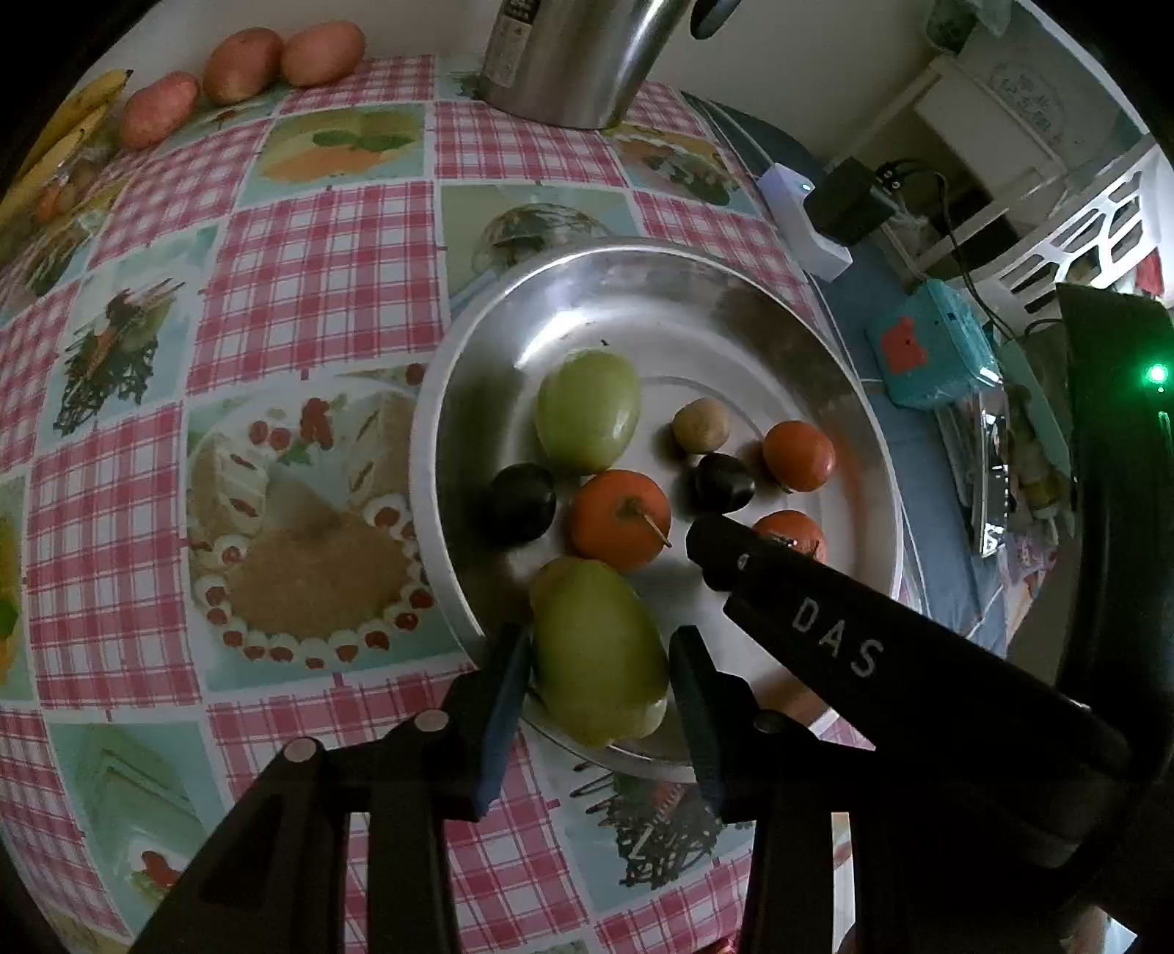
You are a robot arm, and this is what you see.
Check whether the width of the large pale green pear-shaped fruit @ (x=596, y=649) is under 0.06 m. Return a boolean.
True
In this image, which is closer: the large pale green pear-shaped fruit @ (x=596, y=649) or the round shiny steel tray @ (x=734, y=293)?
large pale green pear-shaped fruit
Now find how far the round shiny steel tray @ (x=734, y=293) is from the pink checked tablecloth @ (x=308, y=243). Give it in metres. Leave out the unit.
0.221
i need the depth for the pink checked tablecloth @ (x=308, y=243)
Give it in metres. Leave out the unit.
0.160
